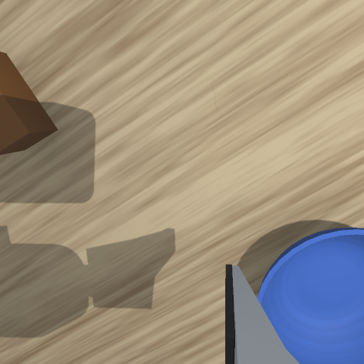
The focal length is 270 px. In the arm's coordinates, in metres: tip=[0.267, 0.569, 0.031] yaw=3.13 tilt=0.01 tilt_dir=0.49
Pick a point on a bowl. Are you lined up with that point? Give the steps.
Bowl: at (350, 298)
Spot straight below the gripper: (154, 210)
Offset right in the image ≈ 0.135 m
Offset up in the image ≈ -0.060 m
Image right, in the arm's axes = (cos(yaw), sin(yaw)) = (cos(3.13), sin(3.13)) = (-1.000, 0.012)
Image up, in the arm's axes = (-sin(yaw), cos(yaw)) = (-0.012, -1.000)
Move = offset right · image right + offset up · image up = 0.135 · (-1.000, 0.012) + (-0.060) · (-0.012, -1.000) = (-0.134, 0.062) m
Target = tip + move = (0.267, 0.569) + (-0.134, 0.062) = (0.133, 0.631) m
Distance to move = √((-0.134)² + 0.062²) = 0.148 m
Lined up (within 0.02 m)? 0.148 ≥ 0.02, so no
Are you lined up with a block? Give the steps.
Block: at (7, 107)
Spot straight below the gripper: (154, 210)
Offset right in the image ≈ -0.067 m
Offset up in the image ≈ 0.066 m
Image right, in the arm's axes = (cos(yaw), sin(yaw)) = (cos(3.13), sin(3.13)) = (-1.000, 0.012)
Image up, in the arm's axes = (-sin(yaw), cos(yaw)) = (-0.012, -1.000)
Move = offset right · image right + offset up · image up = -0.067 · (-1.000, 0.012) + 0.066 · (-0.012, -1.000) = (0.066, -0.067) m
Target = tip + move = (0.267, 0.569) + (0.066, -0.067) = (0.333, 0.502) m
Distance to move = √(0.066² + (-0.067)²) = 0.094 m
Lined up (within 0.02 m)? 0.094 ≥ 0.02, so no
